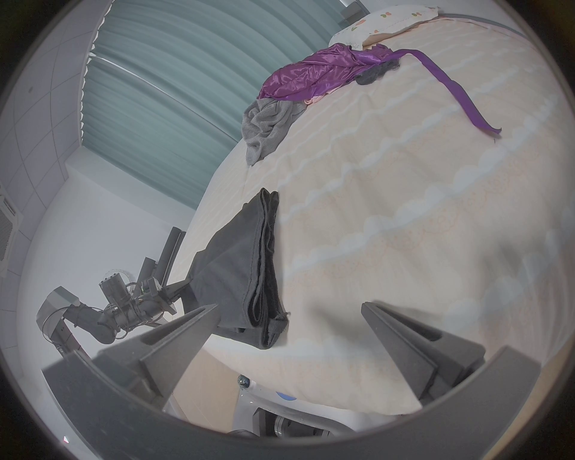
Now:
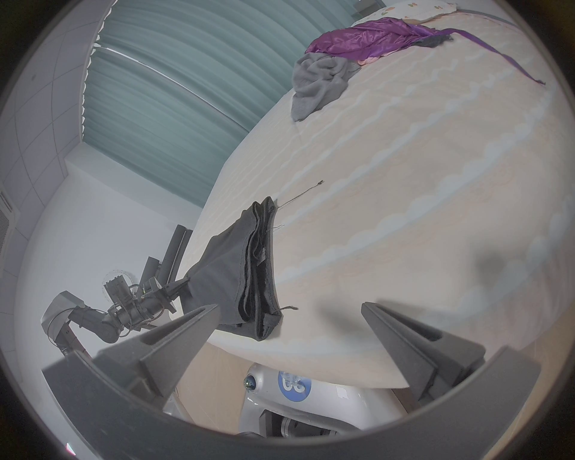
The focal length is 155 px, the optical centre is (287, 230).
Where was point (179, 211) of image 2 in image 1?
[175, 213]
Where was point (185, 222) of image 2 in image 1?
[180, 224]
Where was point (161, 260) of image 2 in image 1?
[157, 261]
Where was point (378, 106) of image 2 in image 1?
[278, 181]
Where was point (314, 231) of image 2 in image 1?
hidden
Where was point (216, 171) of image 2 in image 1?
[208, 177]
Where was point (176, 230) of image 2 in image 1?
[171, 232]
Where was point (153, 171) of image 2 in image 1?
[149, 175]
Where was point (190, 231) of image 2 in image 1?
[183, 233]
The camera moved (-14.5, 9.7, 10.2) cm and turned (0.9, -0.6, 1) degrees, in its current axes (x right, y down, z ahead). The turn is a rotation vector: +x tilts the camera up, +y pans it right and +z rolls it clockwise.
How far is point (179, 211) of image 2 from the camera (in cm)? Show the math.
Same point in image 1: (175, 213)
Lens distortion: too large to triangulate
Depth by eye ≈ 217.6 cm
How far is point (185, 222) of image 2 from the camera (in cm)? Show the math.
Same point in image 1: (180, 224)
Lens distortion: too large to triangulate
Depth by eye ≈ 219.7 cm
